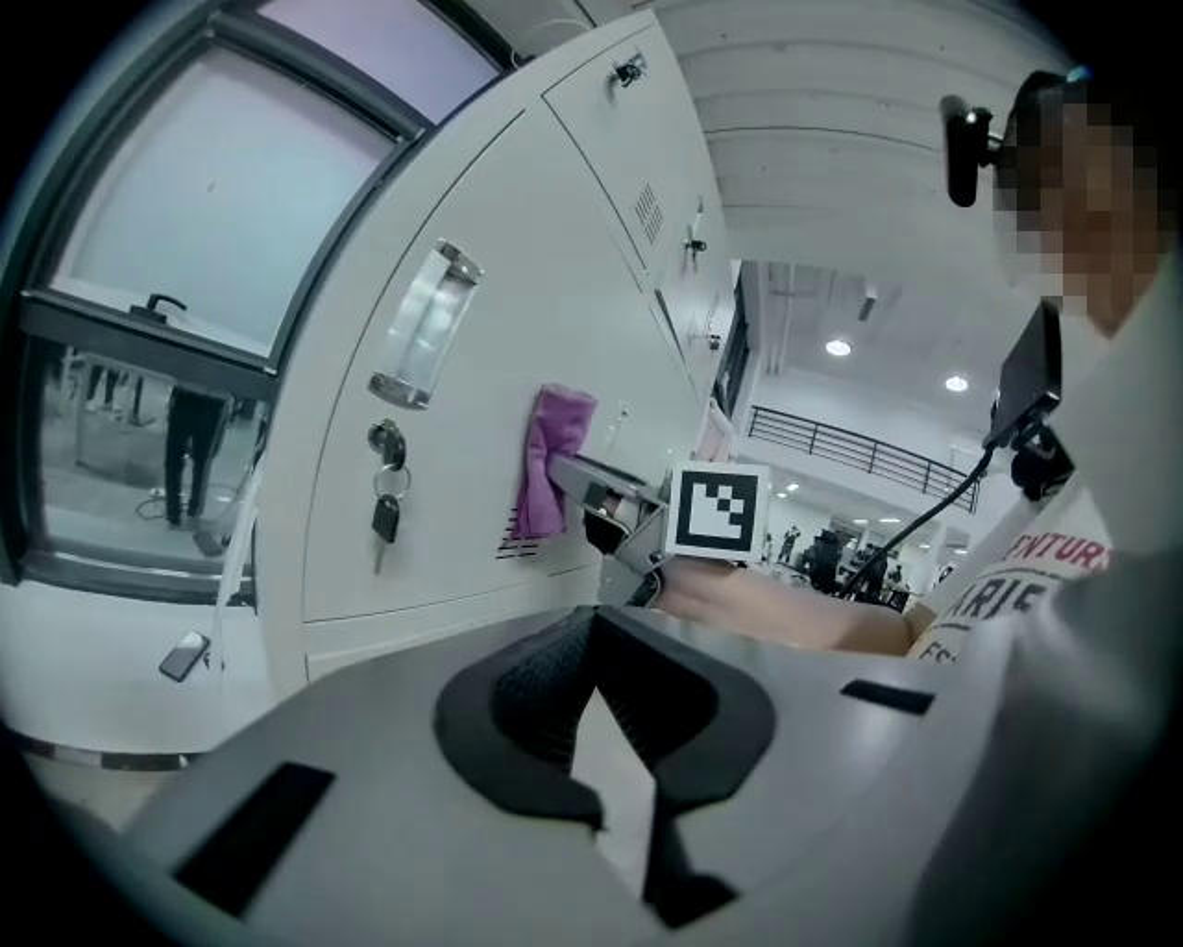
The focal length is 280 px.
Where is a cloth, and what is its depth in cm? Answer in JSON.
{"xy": [561, 418], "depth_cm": 25.3}
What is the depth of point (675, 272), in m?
0.411
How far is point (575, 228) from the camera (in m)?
0.219
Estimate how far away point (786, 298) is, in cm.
409.7
